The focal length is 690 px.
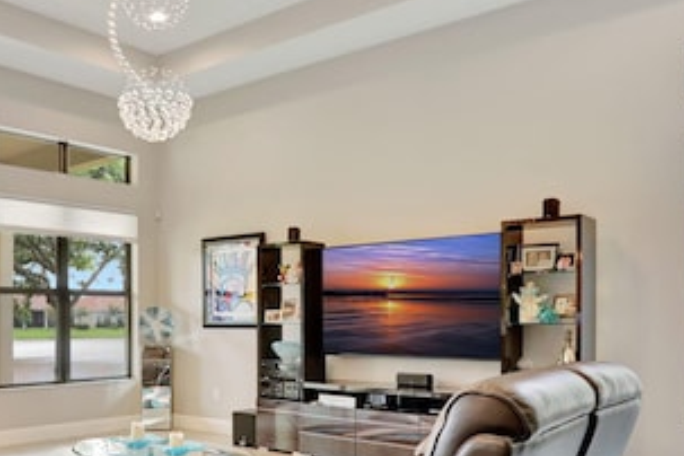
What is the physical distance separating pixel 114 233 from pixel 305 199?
7.19ft

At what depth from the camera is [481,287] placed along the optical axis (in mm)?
5678

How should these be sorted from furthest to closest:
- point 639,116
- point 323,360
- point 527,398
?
point 323,360 > point 639,116 > point 527,398

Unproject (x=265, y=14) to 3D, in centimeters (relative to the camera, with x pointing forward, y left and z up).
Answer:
(648, 73, 190)

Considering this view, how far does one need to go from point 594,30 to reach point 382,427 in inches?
132

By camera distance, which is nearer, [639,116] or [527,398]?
[527,398]

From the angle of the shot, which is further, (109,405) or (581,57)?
(109,405)

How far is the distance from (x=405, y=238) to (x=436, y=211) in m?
0.35

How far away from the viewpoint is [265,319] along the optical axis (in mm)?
6607

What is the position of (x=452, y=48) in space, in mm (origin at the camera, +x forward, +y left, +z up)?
(6227, -852, 1454)

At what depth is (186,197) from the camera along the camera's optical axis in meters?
7.65

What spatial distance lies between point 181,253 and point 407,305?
2836 mm

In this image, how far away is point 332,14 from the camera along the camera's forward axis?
612cm

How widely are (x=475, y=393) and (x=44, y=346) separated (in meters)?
5.55

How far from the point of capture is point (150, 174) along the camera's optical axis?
7.81m

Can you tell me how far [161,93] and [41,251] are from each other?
276 cm

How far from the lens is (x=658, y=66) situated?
543 centimetres

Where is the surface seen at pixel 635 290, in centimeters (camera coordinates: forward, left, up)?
(532, -199, -47)

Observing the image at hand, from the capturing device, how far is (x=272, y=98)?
23.6 feet

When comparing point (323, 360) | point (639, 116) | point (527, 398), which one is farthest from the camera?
point (323, 360)

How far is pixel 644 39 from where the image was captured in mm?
5491

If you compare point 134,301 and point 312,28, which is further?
point 134,301

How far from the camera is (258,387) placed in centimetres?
653
